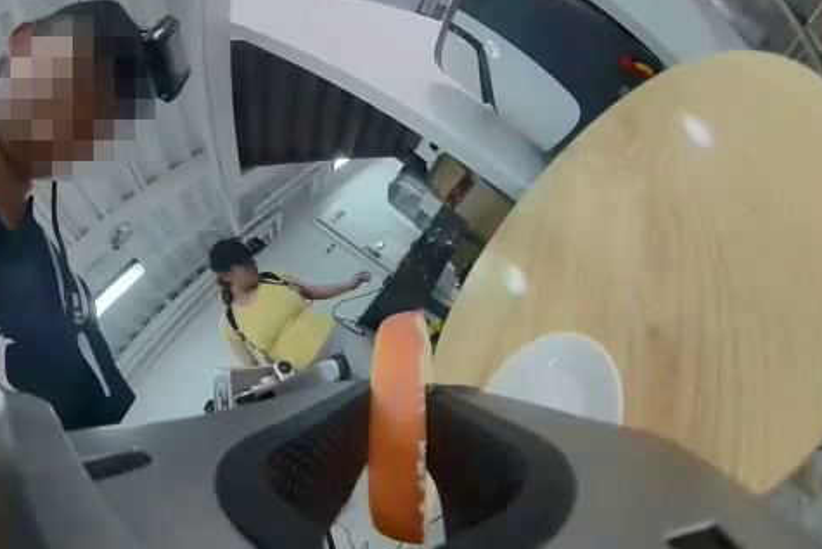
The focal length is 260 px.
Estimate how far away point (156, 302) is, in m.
2.070
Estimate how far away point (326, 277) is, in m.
3.106
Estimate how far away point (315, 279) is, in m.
3.048
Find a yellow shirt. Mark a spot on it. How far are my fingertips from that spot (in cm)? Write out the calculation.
Where the fingertips would meet: at (382, 381), depth ≈ 10.7 cm
Yellow shirt: at (279, 321), depth ≈ 93.0 cm
Forward = object depth − fingertip depth = 93.0 − 10.7 = 82.3 cm
Right of the fingertips ≈ -44.3 cm
Down from the fingertips ≈ 18.6 cm
Straight-line distance = √(forward² + right² + down²) = √(82.3² + (-44.3)² + 18.6²) = 95.3 cm
